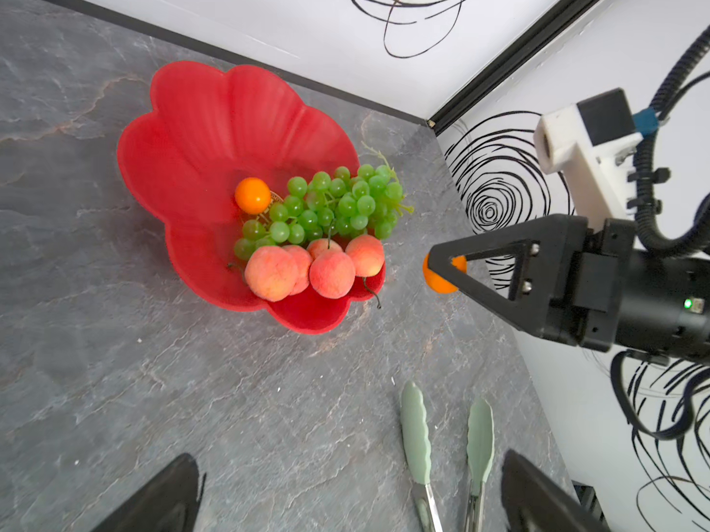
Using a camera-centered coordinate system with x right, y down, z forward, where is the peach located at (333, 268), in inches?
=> (-0.6, -0.4, 11.3)
